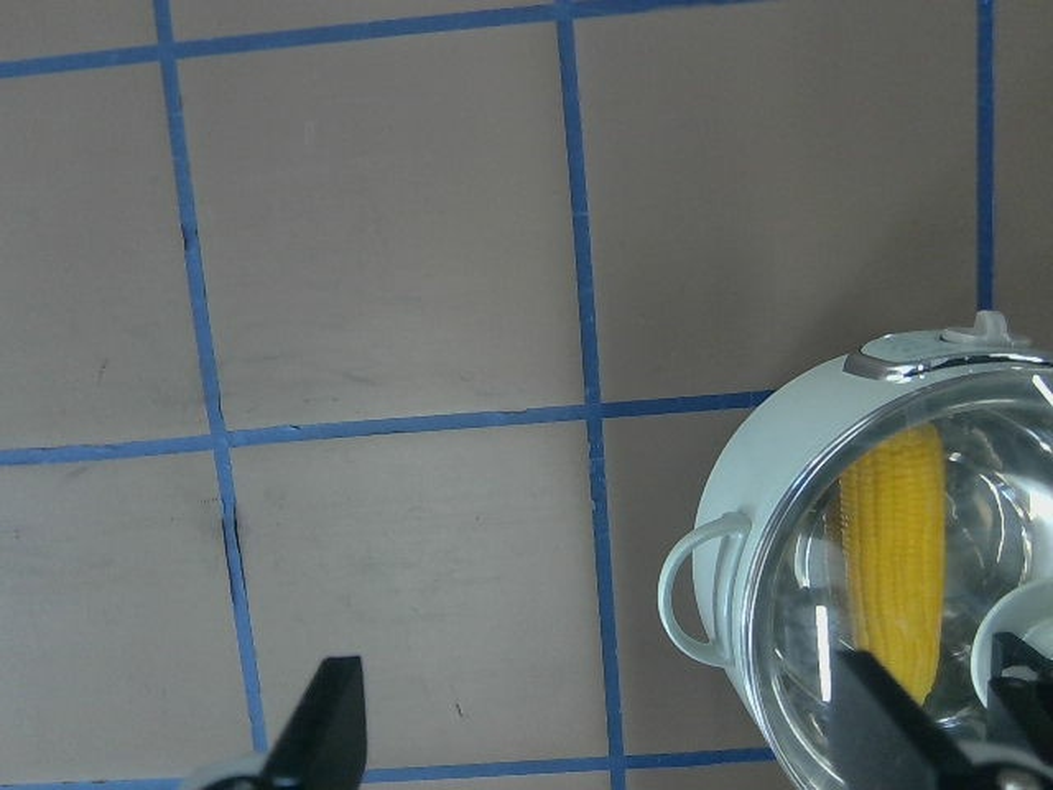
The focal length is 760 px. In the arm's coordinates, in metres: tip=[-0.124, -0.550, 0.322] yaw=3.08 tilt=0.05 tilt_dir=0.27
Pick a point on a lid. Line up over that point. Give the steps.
Lid: at (918, 519)
Going straight down, the gripper lands at: (574, 426)
Error right in the image ≈ 0.172 m
Error up in the image ≈ -0.032 m
Image right, in the arm's axes = (cos(yaw), sin(yaw)) = (cos(3.08), sin(3.08)) = (-0.998, 0.062)
Image up, in the arm's axes = (-sin(yaw), cos(yaw)) = (-0.062, -0.998)
Move = error right × image right + error up × image up = 0.172 × (-0.998, 0.062) + (-0.032) × (-0.062, -0.998) = (-0.170, 0.043) m
Target = tip + move = (-0.124, -0.550) + (-0.170, 0.043) = (-0.294, -0.507) m
Distance to move = √((-0.170)² + 0.043²) = 0.175 m
Lined up to begin with (within 0.02 m)? 0.175 ≥ 0.02, so no
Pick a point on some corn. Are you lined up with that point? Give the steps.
Corn: at (894, 486)
Going straight down, the gripper lands at: (574, 426)
Error right in the image ≈ 0.159 m
Error up in the image ≈ -0.015 m
Image right, in the arm's axes = (cos(yaw), sin(yaw)) = (cos(3.08), sin(3.08)) = (-0.998, 0.062)
Image up, in the arm's axes = (-sin(yaw), cos(yaw)) = (-0.062, -0.998)
Move = error right × image right + error up × image up = 0.159 × (-0.998, 0.062) + (-0.015) × (-0.062, -0.998) = (-0.158, 0.025) m
Target = tip + move = (-0.124, -0.550) + (-0.158, 0.025) = (-0.282, -0.525) m
Distance to move = √((-0.158)² + 0.025²) = 0.160 m
Lined up (within 0.02 m)? 0.160 ≥ 0.02, so no
